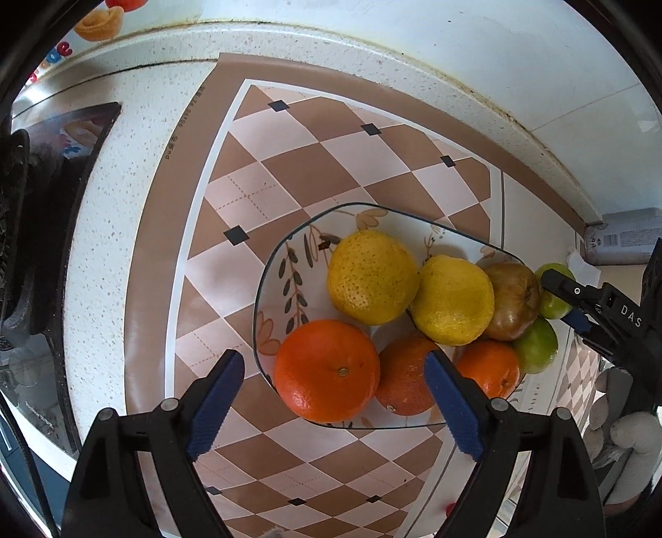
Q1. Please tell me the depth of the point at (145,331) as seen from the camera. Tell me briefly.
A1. The point at (145,331) is at a depth of 15.5 centimeters.

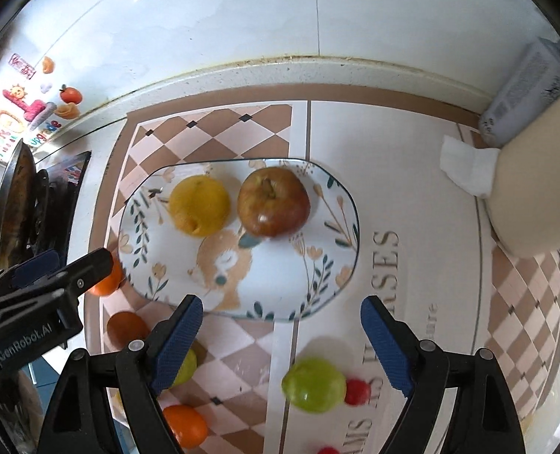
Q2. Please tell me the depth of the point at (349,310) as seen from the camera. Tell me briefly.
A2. The point at (349,310) is at a depth of 21.3 centimeters.

